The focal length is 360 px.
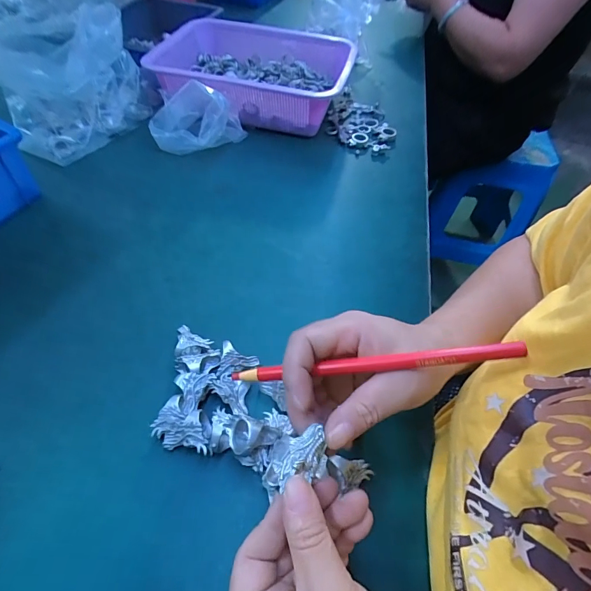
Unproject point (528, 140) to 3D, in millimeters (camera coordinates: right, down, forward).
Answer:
(563, -374, 875)

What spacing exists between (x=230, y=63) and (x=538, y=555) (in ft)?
2.357

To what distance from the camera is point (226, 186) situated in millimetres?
487

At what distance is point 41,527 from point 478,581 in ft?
0.904

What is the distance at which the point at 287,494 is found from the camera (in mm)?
184

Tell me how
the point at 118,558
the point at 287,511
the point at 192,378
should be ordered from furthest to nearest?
the point at 192,378
the point at 118,558
the point at 287,511

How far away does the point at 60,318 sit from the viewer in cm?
35.9

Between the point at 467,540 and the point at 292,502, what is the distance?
3.73 inches

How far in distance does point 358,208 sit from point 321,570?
402 mm

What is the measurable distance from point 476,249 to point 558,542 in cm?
111.4

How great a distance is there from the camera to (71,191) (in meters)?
0.480

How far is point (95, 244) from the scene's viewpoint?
42.5 centimetres

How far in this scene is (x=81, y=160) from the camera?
1.731 feet

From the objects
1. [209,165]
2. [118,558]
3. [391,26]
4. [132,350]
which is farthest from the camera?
[391,26]

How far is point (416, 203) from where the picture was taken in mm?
476

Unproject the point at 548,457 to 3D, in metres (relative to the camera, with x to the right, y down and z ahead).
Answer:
(0.119, 0.076, 0.171)

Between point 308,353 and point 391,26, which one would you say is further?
point 391,26

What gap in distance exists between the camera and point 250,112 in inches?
21.51

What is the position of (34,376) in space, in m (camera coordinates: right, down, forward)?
(-0.231, 0.071, 0.320)

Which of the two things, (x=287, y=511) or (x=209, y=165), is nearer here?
(x=287, y=511)

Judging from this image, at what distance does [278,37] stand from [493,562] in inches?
28.47

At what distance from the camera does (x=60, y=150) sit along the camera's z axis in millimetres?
520

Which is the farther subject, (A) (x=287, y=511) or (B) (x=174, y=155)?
(B) (x=174, y=155)
